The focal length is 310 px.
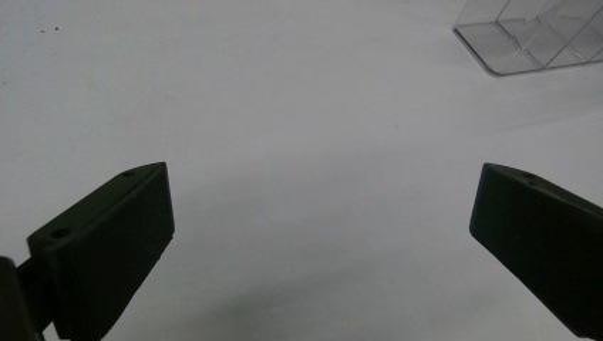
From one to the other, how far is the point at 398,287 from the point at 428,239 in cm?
2.9

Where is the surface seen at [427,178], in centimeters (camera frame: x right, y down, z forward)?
(6.7, 0.4, 16.4)

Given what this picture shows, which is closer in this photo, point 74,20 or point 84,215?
point 84,215

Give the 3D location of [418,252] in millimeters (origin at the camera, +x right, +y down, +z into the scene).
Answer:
(54, 38, 142)

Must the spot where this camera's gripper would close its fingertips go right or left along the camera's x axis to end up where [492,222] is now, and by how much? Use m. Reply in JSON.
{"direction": "right", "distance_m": 0.044}

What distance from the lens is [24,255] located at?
12.4 centimetres

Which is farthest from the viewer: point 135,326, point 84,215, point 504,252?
point 135,326

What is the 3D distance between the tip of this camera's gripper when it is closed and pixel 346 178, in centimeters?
4.8

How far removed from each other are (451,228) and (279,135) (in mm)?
100

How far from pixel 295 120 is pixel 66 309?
0.139 metres

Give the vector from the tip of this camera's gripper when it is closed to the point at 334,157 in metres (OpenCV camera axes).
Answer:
(0.008, -0.015, 0.052)

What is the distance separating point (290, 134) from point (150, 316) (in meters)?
0.107

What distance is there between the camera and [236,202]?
5.76 inches

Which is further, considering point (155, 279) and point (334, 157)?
point (334, 157)

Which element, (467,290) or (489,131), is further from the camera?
(489,131)

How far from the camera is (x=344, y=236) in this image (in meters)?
0.143

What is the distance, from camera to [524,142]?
18.5cm

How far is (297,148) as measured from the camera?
0.546 ft

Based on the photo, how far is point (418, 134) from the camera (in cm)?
18.0

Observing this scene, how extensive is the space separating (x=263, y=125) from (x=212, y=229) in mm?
65

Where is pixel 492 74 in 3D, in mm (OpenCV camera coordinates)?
(134, -68, 216)

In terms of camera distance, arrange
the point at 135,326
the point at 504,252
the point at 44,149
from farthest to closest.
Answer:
the point at 44,149 > the point at 135,326 > the point at 504,252

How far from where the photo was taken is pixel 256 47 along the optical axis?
0.208 metres

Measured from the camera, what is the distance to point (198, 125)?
16.8 cm

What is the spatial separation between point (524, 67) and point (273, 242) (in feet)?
0.717

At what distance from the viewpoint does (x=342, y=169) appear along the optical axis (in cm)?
16.2

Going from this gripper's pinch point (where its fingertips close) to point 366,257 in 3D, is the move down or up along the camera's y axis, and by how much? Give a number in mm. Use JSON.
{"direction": "down", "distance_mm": 32}
